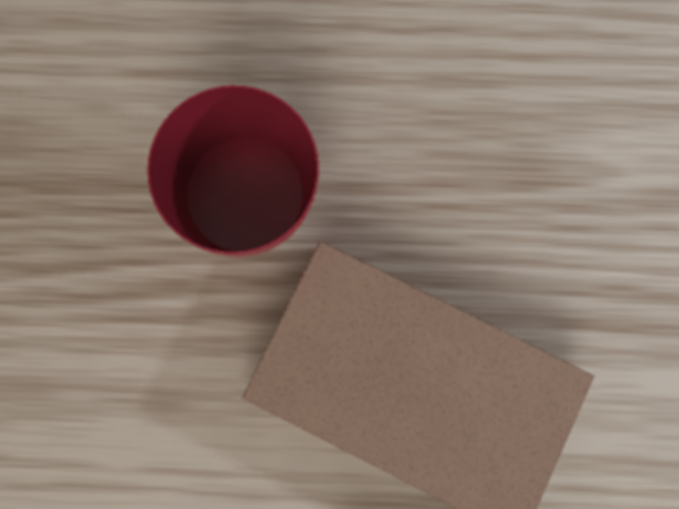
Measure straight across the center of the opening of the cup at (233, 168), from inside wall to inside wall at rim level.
8.5 cm.
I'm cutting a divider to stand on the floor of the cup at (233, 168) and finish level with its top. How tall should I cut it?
8.6 cm.
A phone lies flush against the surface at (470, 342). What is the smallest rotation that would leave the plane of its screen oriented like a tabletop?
0 degrees.
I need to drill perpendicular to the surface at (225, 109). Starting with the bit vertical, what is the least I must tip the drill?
85 degrees.
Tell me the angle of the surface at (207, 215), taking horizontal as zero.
0 degrees.
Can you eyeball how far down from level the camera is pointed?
85 degrees.
